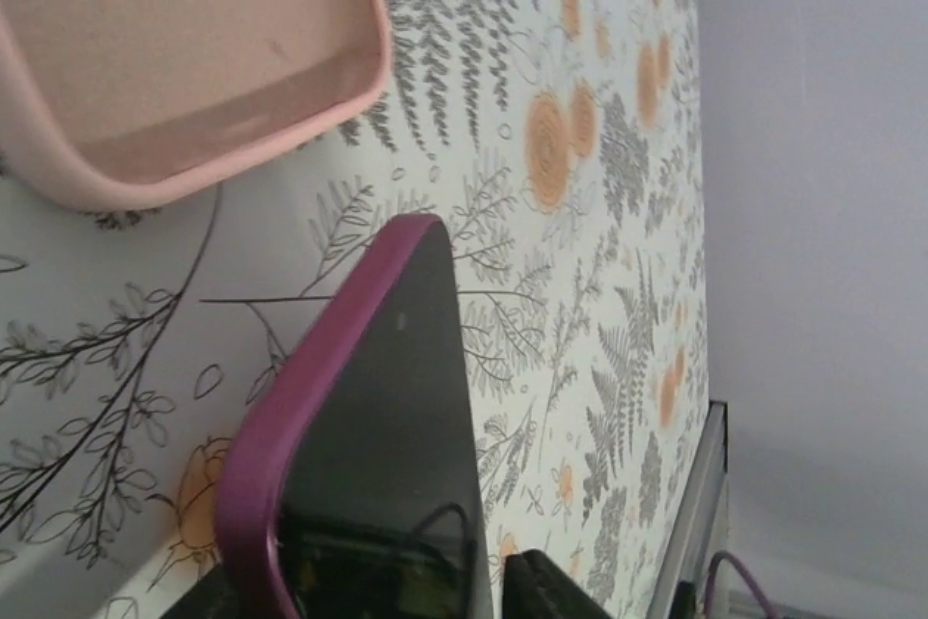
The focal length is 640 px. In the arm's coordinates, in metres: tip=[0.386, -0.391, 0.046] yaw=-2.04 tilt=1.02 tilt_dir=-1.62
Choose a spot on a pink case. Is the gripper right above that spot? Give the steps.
Pink case: pixel (139, 96)
Where the gripper would land: (233, 537)
Error right in the image ≈ -0.019 m
Error up in the image ≈ 0.072 m
Image right, in the arm's axes = (cos(yaw), sin(yaw)) = (cos(-2.04), sin(-2.04)) = (-0.452, -0.892)
Image up, in the arm's axes = (-sin(yaw), cos(yaw)) = (0.892, -0.452)
Move = error right · image right + error up · image up = -0.019 · (-0.452, -0.892) + 0.072 · (0.892, -0.452) = (0.073, -0.016) m
New position = tip + move = (0.386, -0.391) + (0.073, -0.016) = (0.459, -0.407) m
Distance to move = √(0.073² + (-0.016)²) = 0.075 m
Lined up (within 0.02 m)? 0.075 ≥ 0.02, so no
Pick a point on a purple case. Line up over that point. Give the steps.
Purple case: pixel (259, 450)
Where the gripper would land: (233, 537)
Error right in the image ≈ -0.025 m (as if seen from straight overhead; perspective puts the point's pixel right of the landing spot)
Error up in the image ≈ 0.024 m
Image right, in the arm's axes = (cos(yaw), sin(yaw)) = (cos(-2.04), sin(-2.04)) = (-0.452, -0.892)
Image up, in the arm's axes = (-sin(yaw), cos(yaw)) = (0.892, -0.452)
Move = error right · image right + error up · image up = -0.025 · (-0.452, -0.892) + 0.024 · (0.892, -0.452) = (0.033, 0.011) m
New position = tip + move = (0.386, -0.391) + (0.033, 0.011) = (0.419, -0.380) m
Distance to move = √(0.033² + 0.011²) = 0.035 m
Lined up before moving (within 0.02 m)? 0.035 ≥ 0.02, so no
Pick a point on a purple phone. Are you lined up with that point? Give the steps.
Purple phone: pixel (346, 501)
Where the gripper would land: (233, 537)
Error right in the image ≈ -0.010 m (as if seen from straight overhead; perspective puts the point's pixel right of the landing spot)
Error up in the image ≈ 0.015 m
Image right, in the arm's axes = (cos(yaw), sin(yaw)) = (cos(-2.04), sin(-2.04)) = (-0.452, -0.892)
Image up, in the arm's axes = (-sin(yaw), cos(yaw)) = (0.892, -0.452)
Move = error right · image right + error up · image up = -0.010 · (-0.452, -0.892) + 0.015 · (0.892, -0.452) = (0.018, 0.002) m
New position = tip + move = (0.386, -0.391) + (0.018, 0.002) = (0.404, -0.389) m
Distance to move = √(0.018² + 0.002²) = 0.018 m
Lined up (within 0.02 m)? 0.018 < 0.02, so yes
